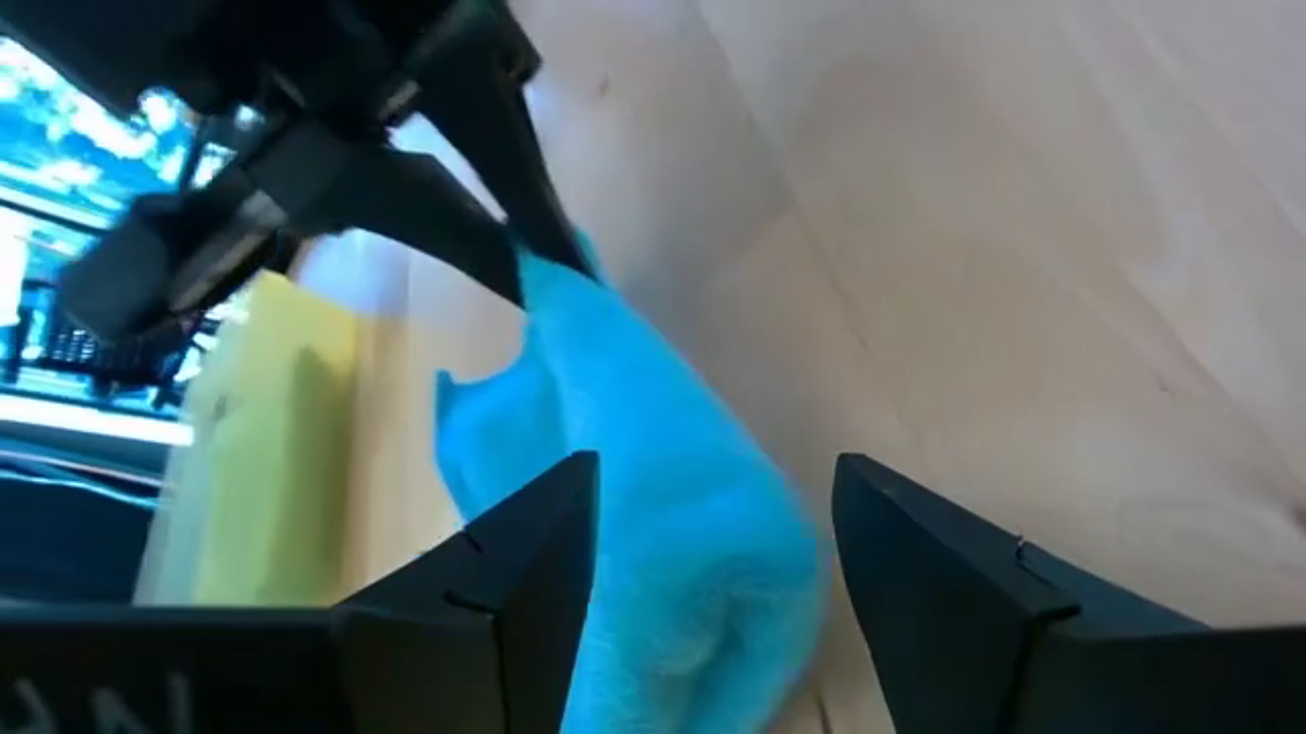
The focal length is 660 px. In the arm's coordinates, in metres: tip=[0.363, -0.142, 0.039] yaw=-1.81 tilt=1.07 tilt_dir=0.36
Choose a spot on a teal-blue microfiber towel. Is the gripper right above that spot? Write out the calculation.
Teal-blue microfiber towel: at (709, 598)
Spot straight below the gripper: (864, 530)
Error right in the image ≈ -0.018 m
Error up in the image ≈ -0.014 m
Image right, in the arm's axes = (cos(yaw), sin(yaw)) = (cos(-1.81), sin(-1.81)) = (-0.237, -0.972)
Image up, in the arm's axes = (-sin(yaw), cos(yaw)) = (0.972, -0.237)
Move = error right · image right + error up · image up = -0.018 · (-0.237, -0.972) + (-0.014) · (0.972, -0.237) = (-0.009, 0.021) m
Target = tip + move = (0.363, -0.142) + (-0.009, 0.021) = (0.354, -0.121) m
Distance to move = √((-0.009)² + 0.021²) = 0.023 m
Lined up (within 0.02 m)? 0.023 ≥ 0.02, so no
